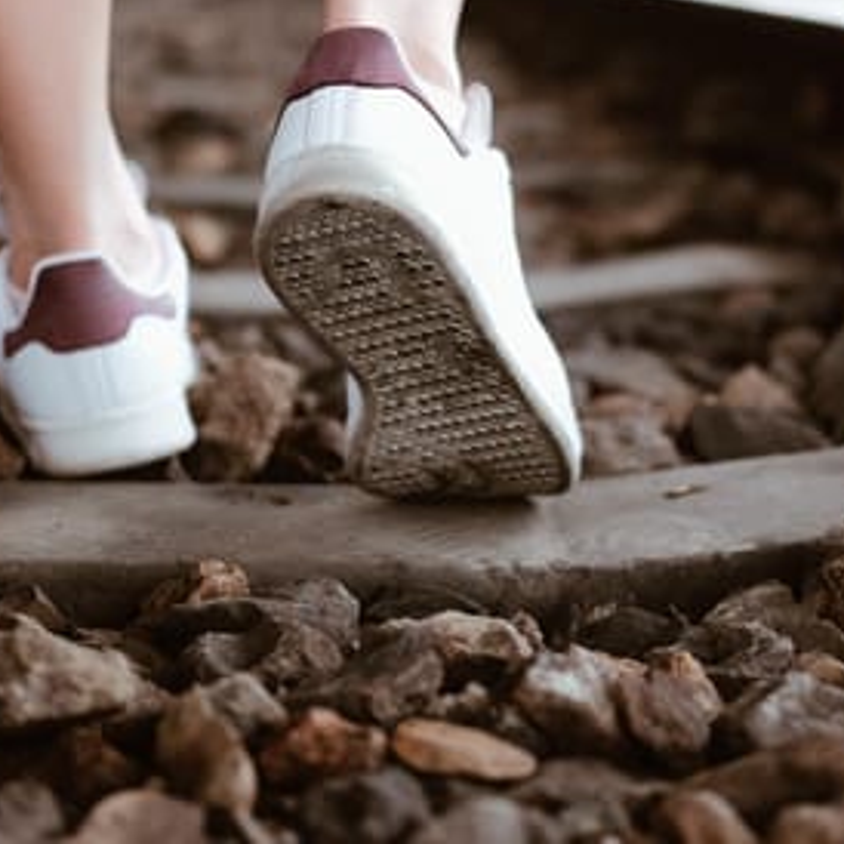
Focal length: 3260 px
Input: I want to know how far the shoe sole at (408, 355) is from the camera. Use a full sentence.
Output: Seen from the camera, the shoe sole at (408, 355) lies at a depth of 1.29 m.
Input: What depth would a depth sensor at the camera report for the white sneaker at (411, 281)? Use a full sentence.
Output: From the lens, the white sneaker at (411, 281) is about 1.26 m away.
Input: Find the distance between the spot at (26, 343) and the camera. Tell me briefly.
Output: The scene depth at the spot at (26, 343) is 1.43 m.
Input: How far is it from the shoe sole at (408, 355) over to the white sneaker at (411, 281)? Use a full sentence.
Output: The segment joining the shoe sole at (408, 355) and the white sneaker at (411, 281) has a length of 0.04 m.
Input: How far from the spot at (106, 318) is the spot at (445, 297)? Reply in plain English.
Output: Straight-line distance, the spot at (445, 297) to the spot at (106, 318): 0.21 m.
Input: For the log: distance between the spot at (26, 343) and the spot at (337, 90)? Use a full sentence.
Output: Between the spot at (26, 343) and the spot at (337, 90), the distance is 0.23 m.
